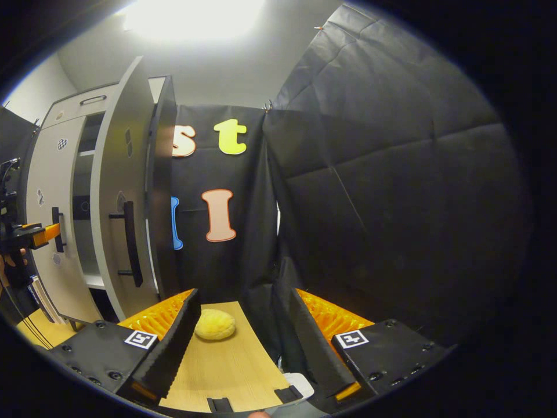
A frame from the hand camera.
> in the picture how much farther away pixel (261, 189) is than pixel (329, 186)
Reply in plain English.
12.6 cm more distance.
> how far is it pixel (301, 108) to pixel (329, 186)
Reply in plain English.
Around 8.0 cm, point to point.
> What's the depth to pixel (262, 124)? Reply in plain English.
Roughly 26.5 cm.
